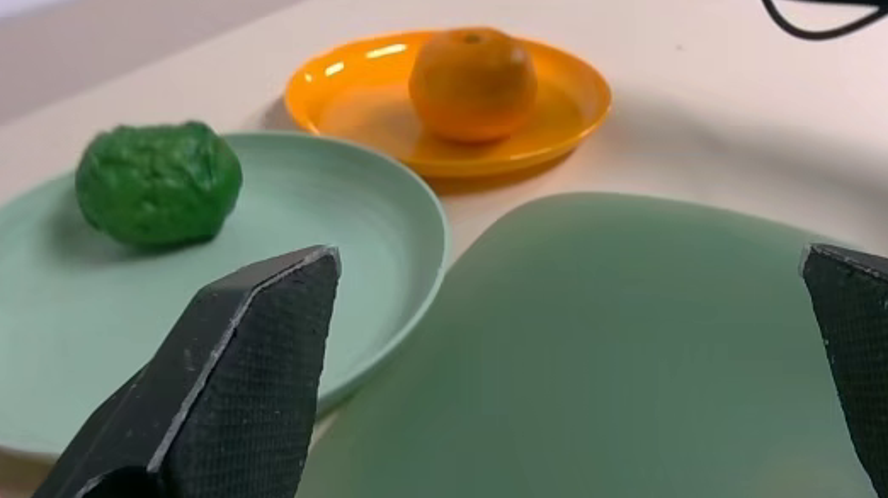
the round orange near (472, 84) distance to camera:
36 centimetres
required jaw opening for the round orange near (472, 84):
7 centimetres
